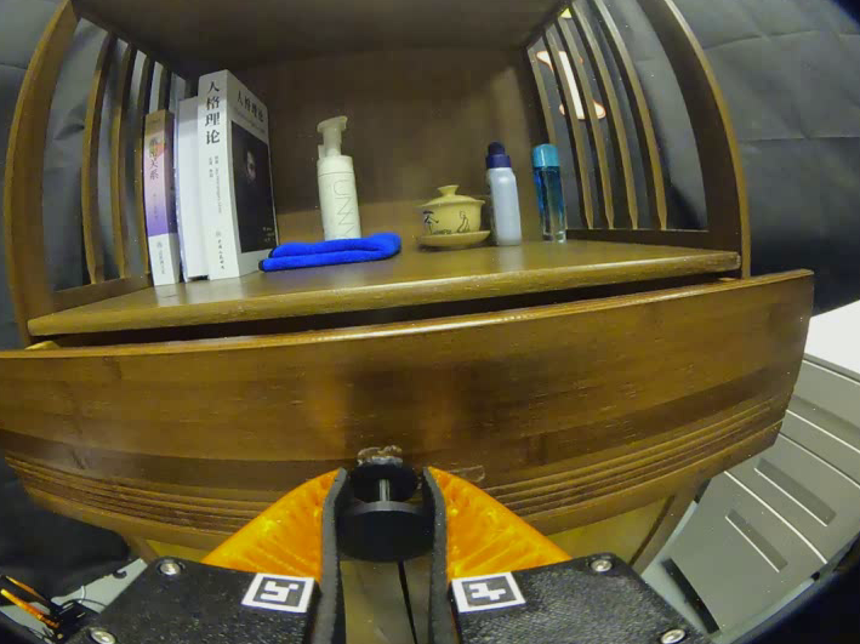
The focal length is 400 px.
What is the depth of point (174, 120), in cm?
37.0
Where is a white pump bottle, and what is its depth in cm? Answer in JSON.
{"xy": [337, 187], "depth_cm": 42.9}
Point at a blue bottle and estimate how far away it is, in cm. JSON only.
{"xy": [550, 191], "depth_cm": 43.8}
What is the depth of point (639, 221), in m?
0.33
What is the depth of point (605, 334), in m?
0.14
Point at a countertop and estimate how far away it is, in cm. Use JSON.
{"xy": [445, 281], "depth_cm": 20.7}
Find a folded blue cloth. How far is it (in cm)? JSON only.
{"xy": [331, 251], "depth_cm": 40.0}
